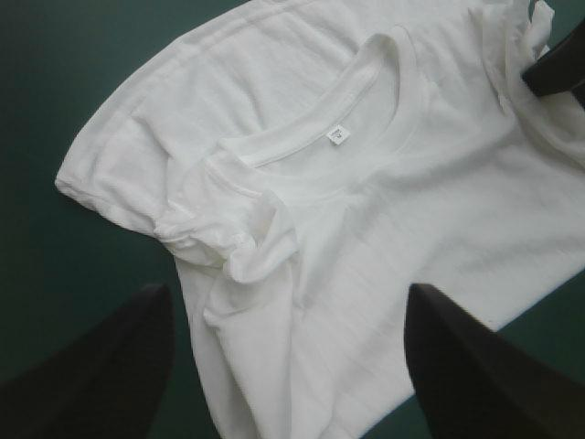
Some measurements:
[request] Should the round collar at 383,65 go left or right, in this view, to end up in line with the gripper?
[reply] left
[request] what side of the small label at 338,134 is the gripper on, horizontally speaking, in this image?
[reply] left
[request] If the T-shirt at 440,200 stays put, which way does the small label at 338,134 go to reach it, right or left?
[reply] right
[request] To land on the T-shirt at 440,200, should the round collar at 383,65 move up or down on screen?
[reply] down
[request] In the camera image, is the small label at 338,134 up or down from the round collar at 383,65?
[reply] down
